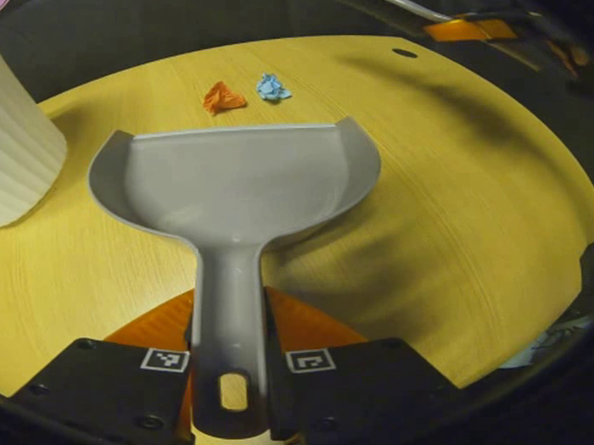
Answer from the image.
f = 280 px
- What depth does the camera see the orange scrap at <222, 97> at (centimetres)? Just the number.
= 31.0
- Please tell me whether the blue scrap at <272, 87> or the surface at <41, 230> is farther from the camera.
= blue scrap at <272, 87>
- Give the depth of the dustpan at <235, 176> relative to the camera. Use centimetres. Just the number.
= 20.5
